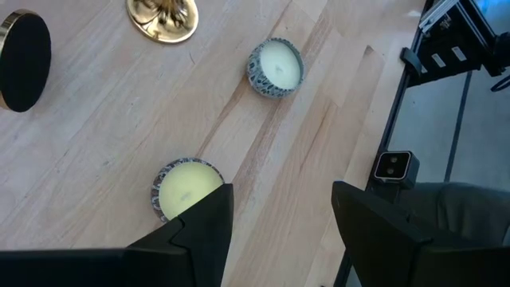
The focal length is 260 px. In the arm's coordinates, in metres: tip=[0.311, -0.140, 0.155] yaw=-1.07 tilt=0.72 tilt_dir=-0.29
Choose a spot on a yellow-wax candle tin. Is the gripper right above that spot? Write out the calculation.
Yellow-wax candle tin: at (186, 189)
Going straight down, the gripper lands at: (188, 186)
Gap right in the picture ≈ -0.001 m
Gap up in the picture ≈ -0.002 m
Picture right, in the arm's axes = (cos(yaw), sin(yaw)) = (cos(-1.07), sin(-1.07)) = (0.480, -0.877)
Picture up, in the arm's axes = (-sin(yaw), cos(yaw)) = (0.877, 0.480)
Move = gap right * picture right + gap up * picture up = -0.001 * (0.480, -0.877) + (-0.002) * (0.877, 0.480) = (-0.002, 0.000) m
Target = tip + move = (0.311, -0.140) + (-0.002, 0.000) = (0.309, -0.140) m
Length of the move = sqrt((-0.002)^2 + 0.000^2) = 0.002 m
Lined up (within 0.02 m)? 0.002 < 0.02, so yes
